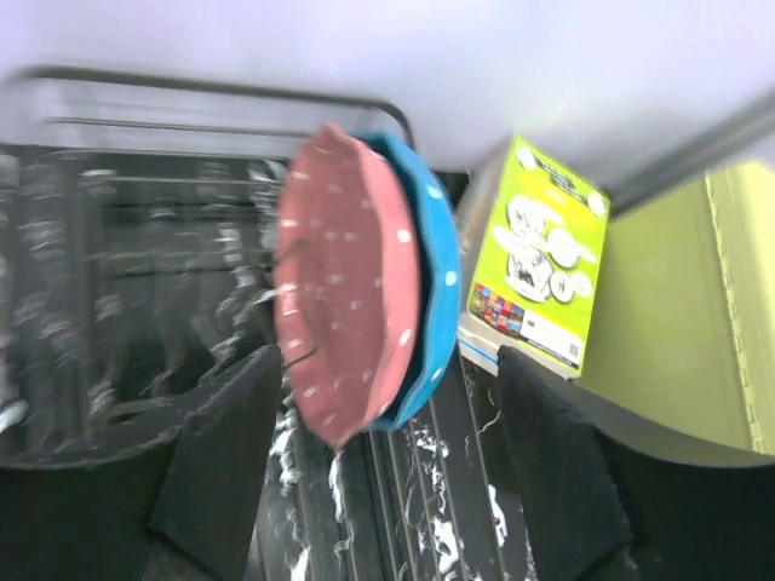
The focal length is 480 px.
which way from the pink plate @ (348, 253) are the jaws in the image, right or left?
Right.

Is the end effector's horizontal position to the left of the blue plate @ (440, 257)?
Yes.

